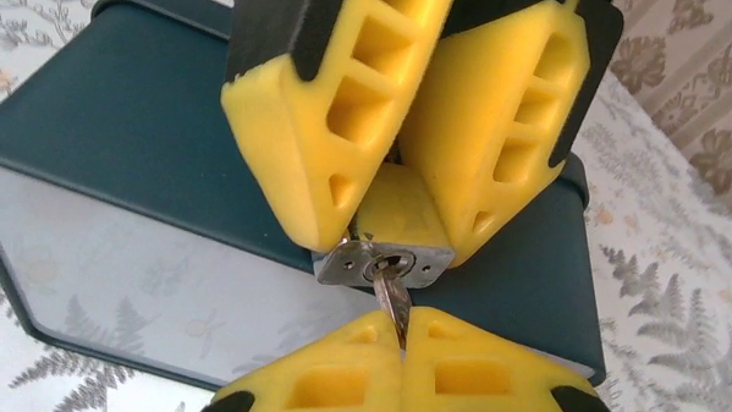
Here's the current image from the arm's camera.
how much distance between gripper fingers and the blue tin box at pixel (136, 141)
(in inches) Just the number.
3.0
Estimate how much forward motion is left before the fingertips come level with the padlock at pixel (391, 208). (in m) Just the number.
0.020
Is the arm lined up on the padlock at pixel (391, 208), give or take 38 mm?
Yep
